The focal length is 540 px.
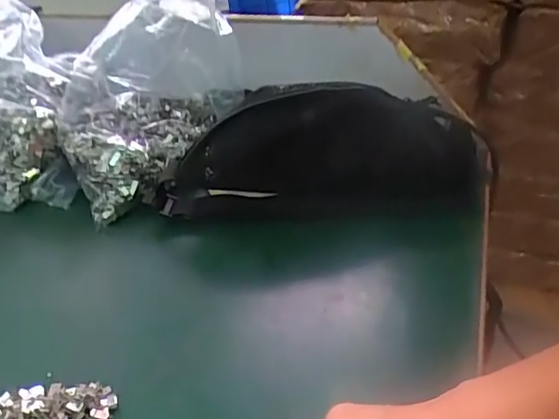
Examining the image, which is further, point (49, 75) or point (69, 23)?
point (69, 23)

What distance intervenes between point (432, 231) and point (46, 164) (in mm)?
400

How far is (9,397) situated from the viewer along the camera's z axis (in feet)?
1.185

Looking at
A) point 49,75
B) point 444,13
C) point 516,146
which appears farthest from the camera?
point 516,146

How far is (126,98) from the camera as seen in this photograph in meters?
0.579

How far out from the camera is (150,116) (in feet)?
1.911

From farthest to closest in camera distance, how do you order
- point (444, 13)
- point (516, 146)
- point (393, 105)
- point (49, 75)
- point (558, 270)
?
point (558, 270) → point (516, 146) → point (444, 13) → point (49, 75) → point (393, 105)

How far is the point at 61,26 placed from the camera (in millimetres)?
679

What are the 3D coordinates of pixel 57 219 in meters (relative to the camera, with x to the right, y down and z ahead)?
(-0.226, 0.010, 0.546)

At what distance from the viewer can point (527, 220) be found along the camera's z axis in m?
1.329

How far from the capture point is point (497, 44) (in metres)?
1.202

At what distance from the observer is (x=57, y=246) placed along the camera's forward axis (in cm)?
52.8

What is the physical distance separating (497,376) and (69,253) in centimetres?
39.9

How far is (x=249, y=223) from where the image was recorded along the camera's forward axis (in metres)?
0.508

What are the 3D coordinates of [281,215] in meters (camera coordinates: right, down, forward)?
(0.002, 0.005, 0.495)

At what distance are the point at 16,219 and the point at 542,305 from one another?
131.0 cm

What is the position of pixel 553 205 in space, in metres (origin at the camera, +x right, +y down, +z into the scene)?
(0.670, -0.011, 1.314)

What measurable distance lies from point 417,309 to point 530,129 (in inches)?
33.65

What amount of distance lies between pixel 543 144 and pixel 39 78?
3.526 ft

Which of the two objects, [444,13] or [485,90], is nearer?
[444,13]

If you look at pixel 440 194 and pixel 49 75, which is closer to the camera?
pixel 440 194

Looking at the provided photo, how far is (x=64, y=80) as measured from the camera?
57.7 cm

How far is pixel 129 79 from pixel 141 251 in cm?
20.8
